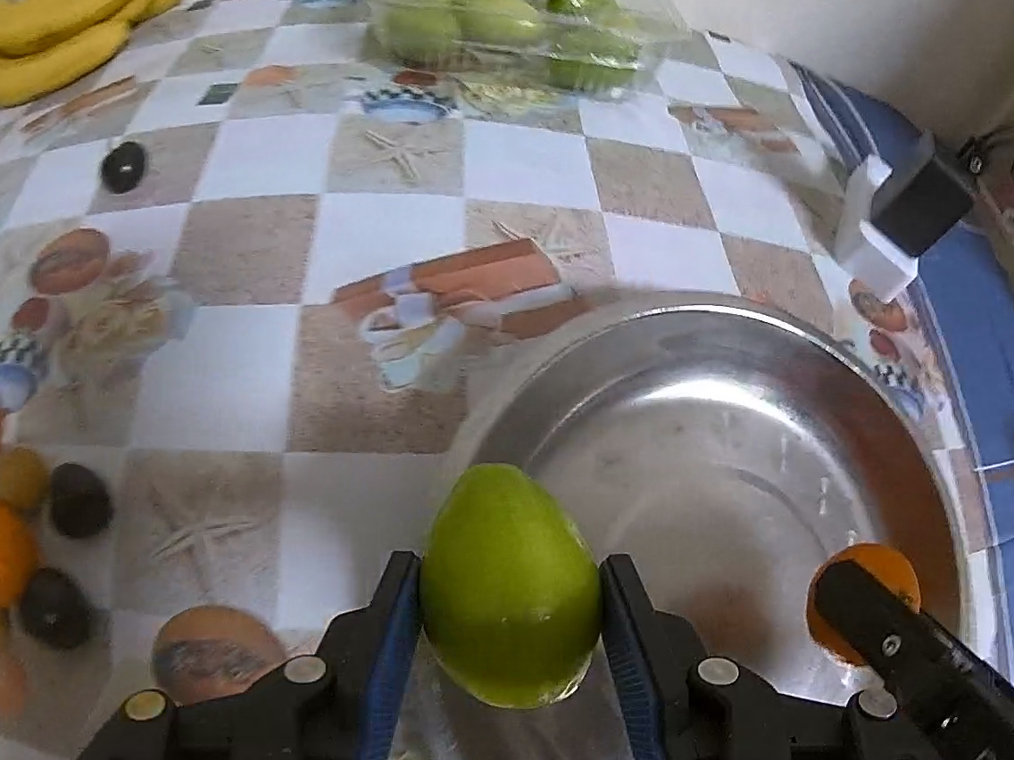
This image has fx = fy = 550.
Operator: Which is more compact in actual size, the green fruit near column 511, row 609 or the dark fruit near column 80, row 504?
Robot: the dark fruit
Operator: The dark fruit near column 80, row 504 is the destination. Which way should the green fruit near column 511, row 609 be pushed: left or right?
Robot: left
